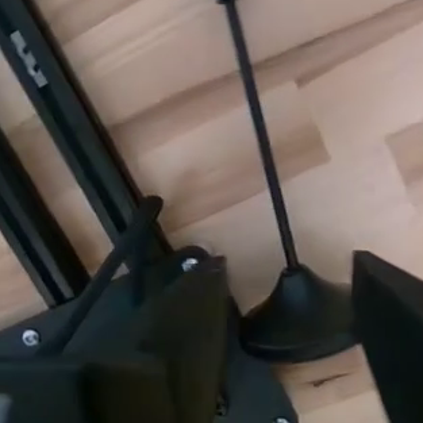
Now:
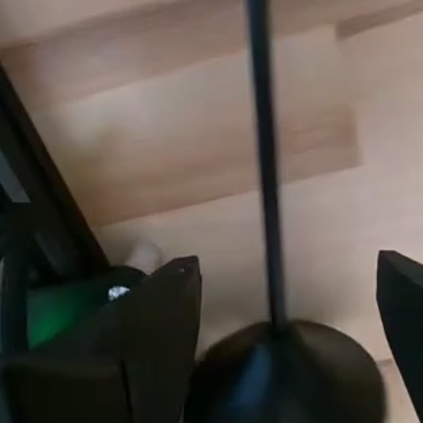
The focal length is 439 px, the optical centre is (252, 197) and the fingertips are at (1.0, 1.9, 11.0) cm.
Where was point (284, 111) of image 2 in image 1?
[274, 136]
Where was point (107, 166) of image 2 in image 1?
[175, 190]
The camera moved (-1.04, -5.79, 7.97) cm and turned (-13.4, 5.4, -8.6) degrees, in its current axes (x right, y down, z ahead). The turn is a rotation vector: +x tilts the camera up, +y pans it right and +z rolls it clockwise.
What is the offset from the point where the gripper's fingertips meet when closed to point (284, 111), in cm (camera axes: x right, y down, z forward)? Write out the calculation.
Same point in image 1: (274, 136)
Lens distortion: small
Corrected for the turn = (274, 136) rotated by (13.4, -5.4, 8.6) degrees = (250, 27)
Shift in y = 27 − 111 = -84 px
Pixels from centre = 27 − 197 = -170 px
Depth = (focal length × move down − pixels from centre × move ahead) / shift = (439 × (-5.79) − (-170) × 7.97) / (-84) = (-2541.81 − (-1354.9)) / (-84) = -1186.91 / (-84) = 14.1 cm
Right of the camera = (x − centre x) × depth / focal length = (284 − 252) × 14.1 / 439 = 1.0 cm
Down from the camera = (y − centre y) × depth / focal length = (111 − 197) × 14.1 / 439 = -2.8 cm
From the fingertips = (right, down, depth) − fingertips = (1.0, -2.8, 14.1) − (1.0, 1.9, 11.0) = (0.0, -4.7, 3.1) cm
Is that point where the fingertips would close? no
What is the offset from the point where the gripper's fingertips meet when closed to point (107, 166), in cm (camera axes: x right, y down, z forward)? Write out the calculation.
Same point in image 1: (175, 190)
Lens distortion: small
Corrected for the turn = (175, 190) rotated by (13.4, -5.4, 8.6) degrees = (138, 68)
Shift in y = 68 − 166 = -98 px
Pixels from centre = 68 − 197 = -129 px
Depth = (focal length × move down − pixels from centre × move ahead) / shift = (439 × (-5.79) − (-129) × 7.97) / (-98) = (-2541.81 − (-1028.13)) / (-98) = -1513.68 / (-98) = 15.4 cm
Right of the camera = (x − centre x) × depth / focal length = (107 − 252) × 15.4 / 439 = -5.1 cm
Down from the camera = (y − centre y) × depth / focal length = (166 − 197) × 15.4 / 439 = -1.1 cm
From the fingertips = (right, down, depth) − fingertips = (-5.1, -1.1, 15.4) − (1.0, 1.9, 11.0) = (-6.1, -3.0, 4.4) cm
Is that point where the fingertips would close? no
